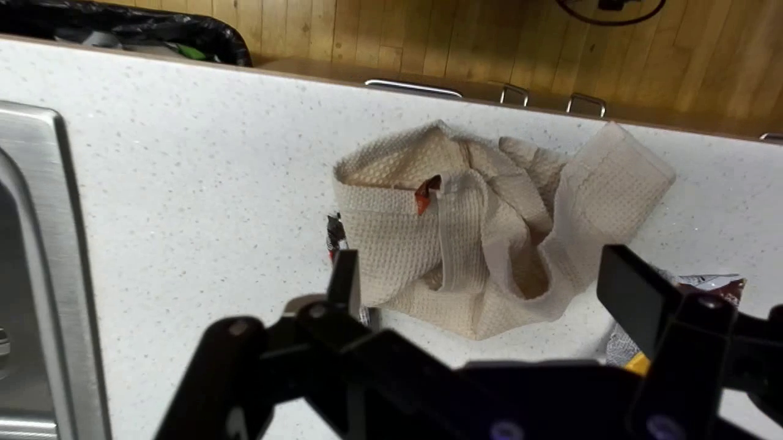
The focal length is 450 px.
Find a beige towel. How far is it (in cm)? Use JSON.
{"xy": [479, 266], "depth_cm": 35.5}
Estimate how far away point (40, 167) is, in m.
0.329
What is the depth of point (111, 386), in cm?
40.8
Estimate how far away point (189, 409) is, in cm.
8.0
